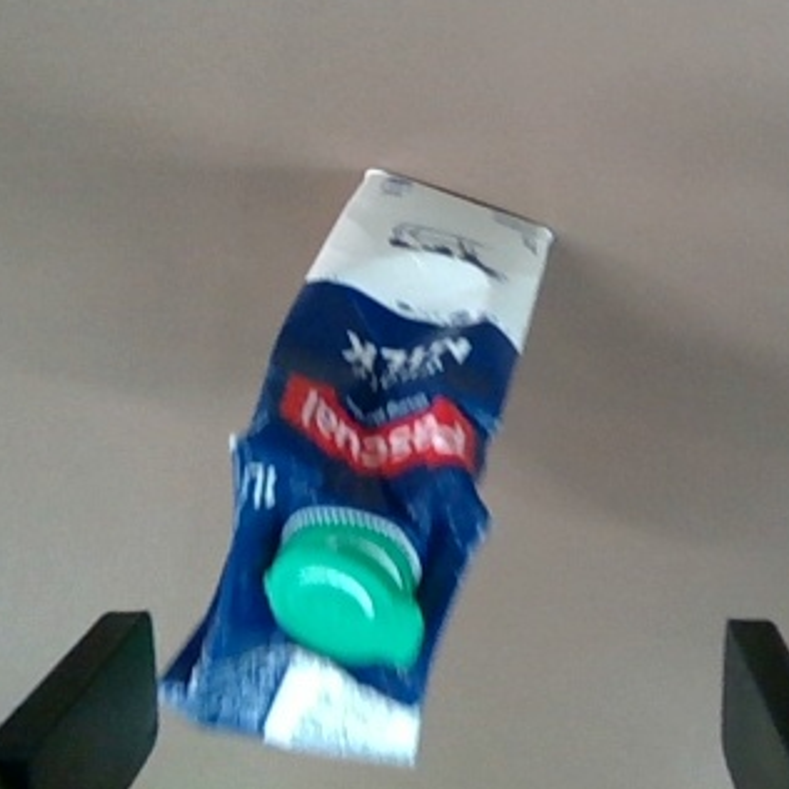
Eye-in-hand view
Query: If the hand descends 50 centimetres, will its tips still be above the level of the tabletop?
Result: no
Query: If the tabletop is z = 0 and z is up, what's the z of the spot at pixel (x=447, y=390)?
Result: 14.2 centimetres
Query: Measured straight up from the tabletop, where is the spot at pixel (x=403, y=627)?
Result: 19.5 centimetres
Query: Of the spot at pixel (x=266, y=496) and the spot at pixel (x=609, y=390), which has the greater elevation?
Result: the spot at pixel (x=266, y=496)
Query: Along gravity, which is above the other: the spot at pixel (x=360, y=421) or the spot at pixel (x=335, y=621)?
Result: the spot at pixel (x=335, y=621)
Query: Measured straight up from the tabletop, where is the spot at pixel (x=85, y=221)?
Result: 0.0 centimetres
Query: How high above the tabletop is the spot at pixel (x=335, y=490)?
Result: 17.8 centimetres
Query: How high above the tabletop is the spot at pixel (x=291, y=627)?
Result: 19.2 centimetres
